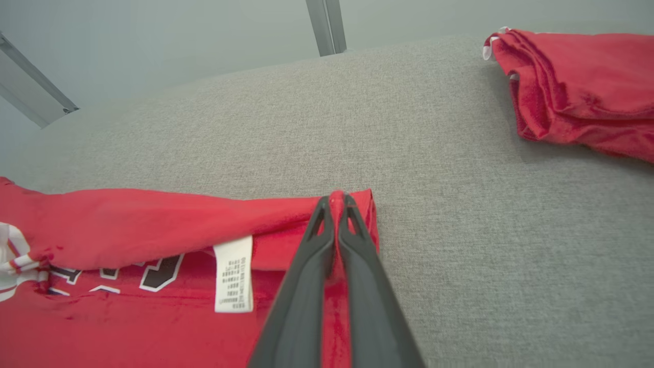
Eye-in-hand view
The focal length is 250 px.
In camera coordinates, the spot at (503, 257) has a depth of fourteen centimetres.
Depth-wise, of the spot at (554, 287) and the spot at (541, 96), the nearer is the spot at (554, 287).
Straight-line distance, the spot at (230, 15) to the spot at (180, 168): forty-seven centimetres.
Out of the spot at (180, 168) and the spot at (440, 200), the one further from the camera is the spot at (180, 168).
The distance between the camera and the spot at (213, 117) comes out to thirty centimetres.
